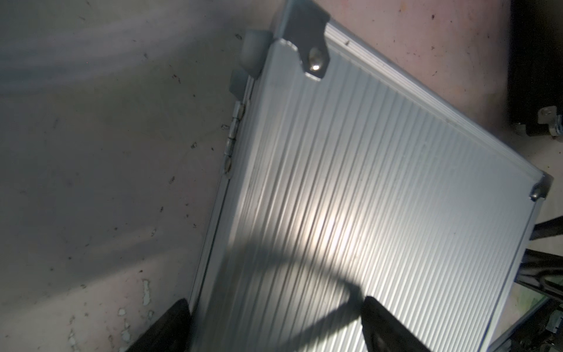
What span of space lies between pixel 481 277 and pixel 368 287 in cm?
8.9

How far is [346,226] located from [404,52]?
0.466ft

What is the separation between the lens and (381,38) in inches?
5.52

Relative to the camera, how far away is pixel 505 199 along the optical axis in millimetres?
121

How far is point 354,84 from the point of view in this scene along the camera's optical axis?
0.264 feet

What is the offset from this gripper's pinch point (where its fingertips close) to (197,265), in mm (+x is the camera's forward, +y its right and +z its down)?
(29, -51, 0)

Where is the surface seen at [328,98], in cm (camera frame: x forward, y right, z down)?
(7.7, 2.0, -3.0)

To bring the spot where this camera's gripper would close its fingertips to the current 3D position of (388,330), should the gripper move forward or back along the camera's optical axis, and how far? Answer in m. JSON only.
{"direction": "back", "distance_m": 0.023}

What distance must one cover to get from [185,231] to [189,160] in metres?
0.04

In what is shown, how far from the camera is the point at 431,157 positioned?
0.10 m

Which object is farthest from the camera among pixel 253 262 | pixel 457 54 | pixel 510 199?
pixel 457 54

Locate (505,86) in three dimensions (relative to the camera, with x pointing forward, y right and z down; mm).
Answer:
(195, 227, -88)

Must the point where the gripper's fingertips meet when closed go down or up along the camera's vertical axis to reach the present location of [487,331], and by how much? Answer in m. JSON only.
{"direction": "down", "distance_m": 0.045}

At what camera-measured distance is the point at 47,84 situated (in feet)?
0.29

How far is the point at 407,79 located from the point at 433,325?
0.417 feet

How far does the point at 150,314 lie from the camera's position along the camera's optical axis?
0.12 meters

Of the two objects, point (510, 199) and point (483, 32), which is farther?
point (483, 32)

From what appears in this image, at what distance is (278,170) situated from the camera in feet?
0.24

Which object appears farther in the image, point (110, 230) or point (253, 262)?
point (110, 230)

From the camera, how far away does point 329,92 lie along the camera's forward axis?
7.7cm

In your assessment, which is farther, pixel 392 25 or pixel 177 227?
pixel 392 25

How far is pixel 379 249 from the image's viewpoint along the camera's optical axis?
9.4 cm

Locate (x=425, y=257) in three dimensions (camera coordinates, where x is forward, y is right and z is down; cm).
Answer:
(10.4, 7.8, 3.8)

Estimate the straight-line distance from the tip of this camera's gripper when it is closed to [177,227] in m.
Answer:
0.07

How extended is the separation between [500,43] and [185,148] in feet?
0.94

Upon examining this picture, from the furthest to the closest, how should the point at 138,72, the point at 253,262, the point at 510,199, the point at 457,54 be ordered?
1. the point at 457,54
2. the point at 510,199
3. the point at 138,72
4. the point at 253,262

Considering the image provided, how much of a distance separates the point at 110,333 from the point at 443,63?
297 mm
